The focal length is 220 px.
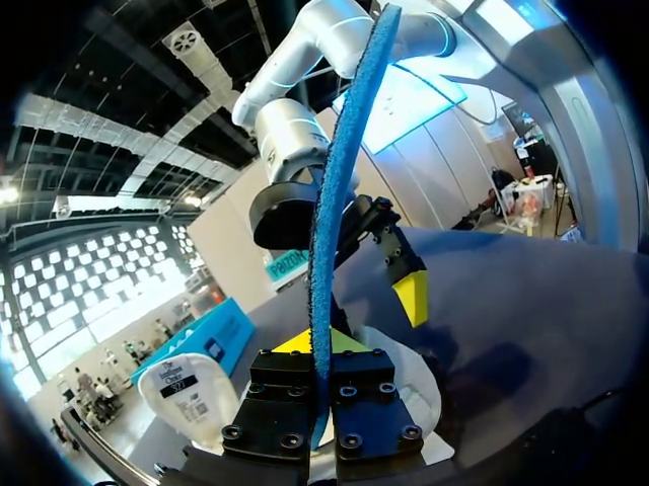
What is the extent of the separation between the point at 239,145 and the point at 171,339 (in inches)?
254.86

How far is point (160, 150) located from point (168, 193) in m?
2.138

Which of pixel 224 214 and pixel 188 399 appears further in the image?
pixel 224 214

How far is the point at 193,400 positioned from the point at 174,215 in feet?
26.104

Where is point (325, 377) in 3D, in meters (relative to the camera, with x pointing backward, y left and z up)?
(-0.074, -0.001, -0.051)

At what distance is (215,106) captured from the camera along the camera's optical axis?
377.1 centimetres

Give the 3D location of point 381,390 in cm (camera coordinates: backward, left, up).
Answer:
(-6.3, -2.1, -5.1)

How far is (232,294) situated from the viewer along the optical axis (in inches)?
99.82

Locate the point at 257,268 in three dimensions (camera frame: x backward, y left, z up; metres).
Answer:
(-2.443, 0.777, -0.247)

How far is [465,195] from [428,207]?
0.568m

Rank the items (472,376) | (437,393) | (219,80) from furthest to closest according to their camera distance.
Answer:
(219,80) → (472,376) → (437,393)

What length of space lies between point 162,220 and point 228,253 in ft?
18.742

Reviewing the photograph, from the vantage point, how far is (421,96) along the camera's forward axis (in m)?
1.299

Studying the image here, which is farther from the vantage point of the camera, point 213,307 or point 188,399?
point 213,307

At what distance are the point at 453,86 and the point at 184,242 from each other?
7.581 metres

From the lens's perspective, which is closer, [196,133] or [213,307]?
[213,307]

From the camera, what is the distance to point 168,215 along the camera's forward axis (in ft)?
19.725

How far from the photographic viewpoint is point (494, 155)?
181.9 centimetres

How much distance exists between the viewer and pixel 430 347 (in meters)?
0.206

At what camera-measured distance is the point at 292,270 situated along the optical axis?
5.770ft

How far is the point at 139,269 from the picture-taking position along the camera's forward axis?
15.480ft

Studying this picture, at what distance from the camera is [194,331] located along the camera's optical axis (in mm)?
409

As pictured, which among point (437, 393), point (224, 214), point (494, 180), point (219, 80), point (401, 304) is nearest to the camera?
point (437, 393)
